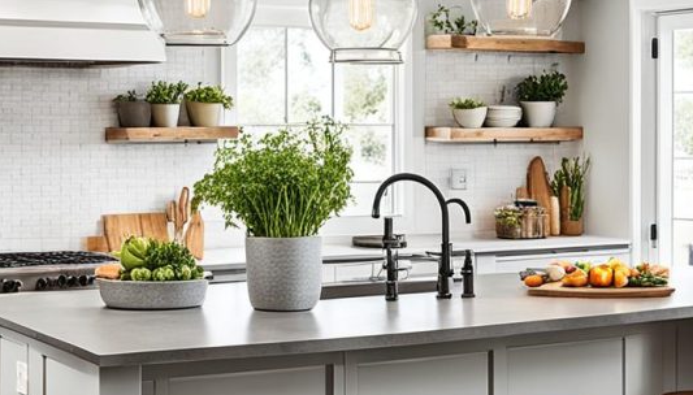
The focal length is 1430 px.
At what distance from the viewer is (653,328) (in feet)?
16.4

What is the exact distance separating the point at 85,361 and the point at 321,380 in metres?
0.79

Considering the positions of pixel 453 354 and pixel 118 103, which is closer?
pixel 453 354

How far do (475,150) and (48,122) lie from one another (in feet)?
8.34

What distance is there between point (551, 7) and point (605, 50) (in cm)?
466

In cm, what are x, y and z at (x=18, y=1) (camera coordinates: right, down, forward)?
(-146, -87, 648)

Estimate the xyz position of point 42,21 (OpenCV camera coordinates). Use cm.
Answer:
(-137, -79, 651)

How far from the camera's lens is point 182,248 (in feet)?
15.5

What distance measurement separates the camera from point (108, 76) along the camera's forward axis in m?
7.26

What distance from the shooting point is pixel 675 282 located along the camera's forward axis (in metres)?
5.30

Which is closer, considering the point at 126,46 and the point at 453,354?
the point at 453,354

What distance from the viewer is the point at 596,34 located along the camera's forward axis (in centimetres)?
838

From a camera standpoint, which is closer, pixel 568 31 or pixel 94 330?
pixel 94 330

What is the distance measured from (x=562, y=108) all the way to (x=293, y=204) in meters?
4.40

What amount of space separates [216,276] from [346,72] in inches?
65.6

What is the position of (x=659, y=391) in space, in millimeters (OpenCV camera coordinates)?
(1113, 691, 5038)

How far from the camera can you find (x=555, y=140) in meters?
8.45

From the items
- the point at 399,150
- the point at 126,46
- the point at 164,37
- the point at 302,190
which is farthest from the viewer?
the point at 399,150

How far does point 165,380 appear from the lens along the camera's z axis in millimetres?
4100

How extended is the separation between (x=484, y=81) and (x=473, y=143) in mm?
378

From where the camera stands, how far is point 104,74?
23.8ft

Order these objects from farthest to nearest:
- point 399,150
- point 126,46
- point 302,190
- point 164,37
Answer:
point 399,150 → point 126,46 → point 302,190 → point 164,37

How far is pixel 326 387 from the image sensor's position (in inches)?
172
